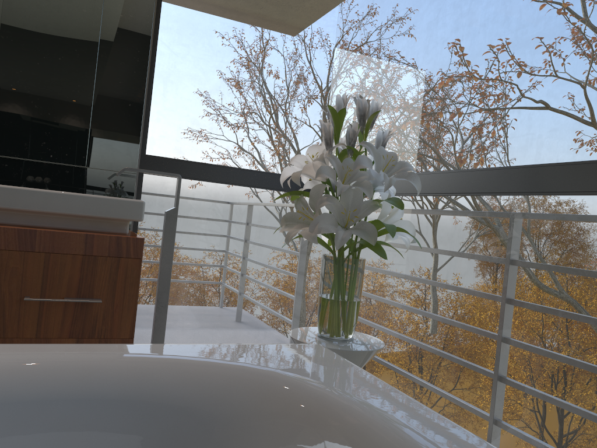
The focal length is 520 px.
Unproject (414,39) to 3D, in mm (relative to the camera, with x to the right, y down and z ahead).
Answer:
(990, -1530, 4424)

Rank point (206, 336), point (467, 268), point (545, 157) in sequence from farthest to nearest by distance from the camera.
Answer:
point (206, 336), point (467, 268), point (545, 157)

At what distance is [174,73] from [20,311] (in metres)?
3.58

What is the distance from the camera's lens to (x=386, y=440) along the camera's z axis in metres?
0.86

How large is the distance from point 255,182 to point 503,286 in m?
3.36

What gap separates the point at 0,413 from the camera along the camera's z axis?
0.96 metres

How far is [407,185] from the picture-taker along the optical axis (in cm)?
214

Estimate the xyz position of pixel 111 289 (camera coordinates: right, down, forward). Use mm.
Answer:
(-725, 274, 2005)

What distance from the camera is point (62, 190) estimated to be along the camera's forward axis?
234 centimetres

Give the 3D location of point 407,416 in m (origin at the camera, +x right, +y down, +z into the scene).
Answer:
(0.20, 0.36, 0.94)

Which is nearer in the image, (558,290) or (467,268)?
(467,268)

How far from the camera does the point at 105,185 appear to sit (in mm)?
2418

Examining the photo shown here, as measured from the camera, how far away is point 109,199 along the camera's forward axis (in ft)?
6.71

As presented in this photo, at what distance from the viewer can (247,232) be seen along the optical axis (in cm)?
856

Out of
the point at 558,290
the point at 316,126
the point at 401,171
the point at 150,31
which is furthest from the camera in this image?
the point at 558,290

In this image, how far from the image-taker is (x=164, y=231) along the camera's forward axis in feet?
7.42

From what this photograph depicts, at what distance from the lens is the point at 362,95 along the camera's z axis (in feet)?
71.6

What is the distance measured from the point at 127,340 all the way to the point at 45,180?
844mm

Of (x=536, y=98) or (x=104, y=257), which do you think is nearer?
(x=104, y=257)

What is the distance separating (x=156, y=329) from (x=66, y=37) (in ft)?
4.47

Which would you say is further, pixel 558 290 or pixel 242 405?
pixel 558 290

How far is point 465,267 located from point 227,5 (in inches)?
253

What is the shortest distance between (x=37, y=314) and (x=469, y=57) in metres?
3.38
